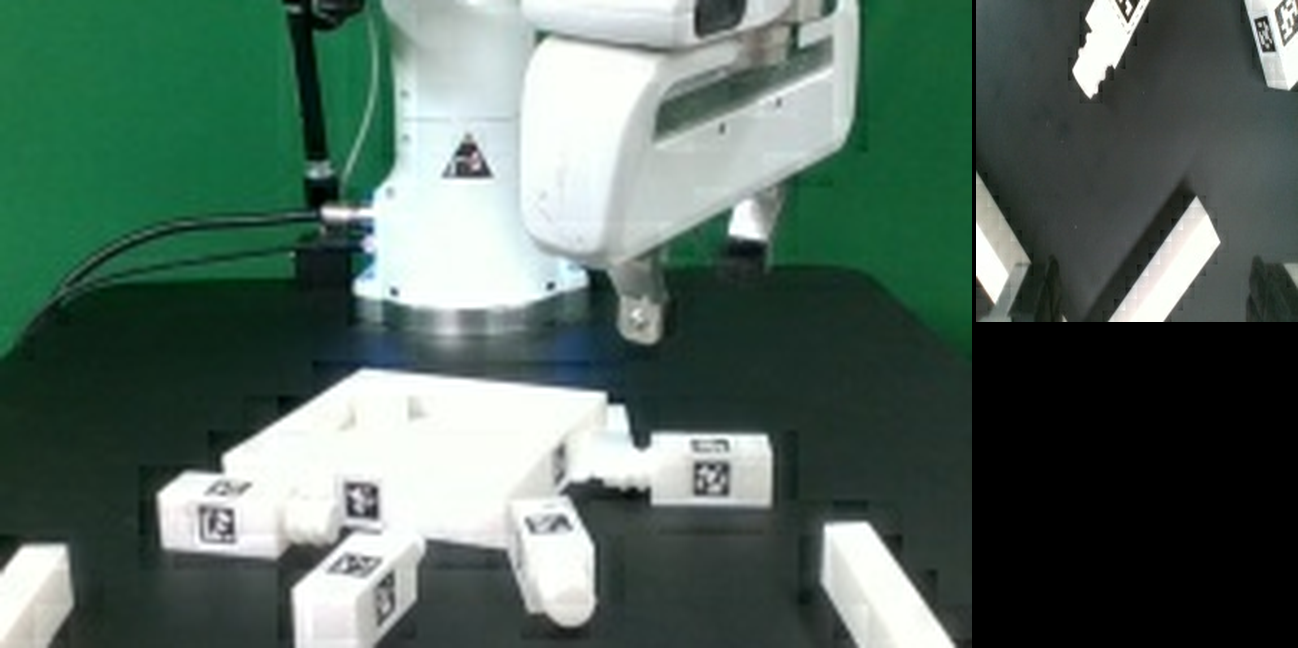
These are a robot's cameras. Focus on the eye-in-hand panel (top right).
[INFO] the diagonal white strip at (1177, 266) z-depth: 21.0 cm
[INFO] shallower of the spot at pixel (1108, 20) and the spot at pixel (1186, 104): the spot at pixel (1108, 20)
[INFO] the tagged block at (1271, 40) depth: 20.0 cm
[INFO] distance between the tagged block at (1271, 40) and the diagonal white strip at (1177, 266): 14.0 cm
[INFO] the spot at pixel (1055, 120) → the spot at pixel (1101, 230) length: 7.5 cm
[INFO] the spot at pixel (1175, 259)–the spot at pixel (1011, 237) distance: 15.3 cm
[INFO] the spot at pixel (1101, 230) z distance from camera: 22.7 cm
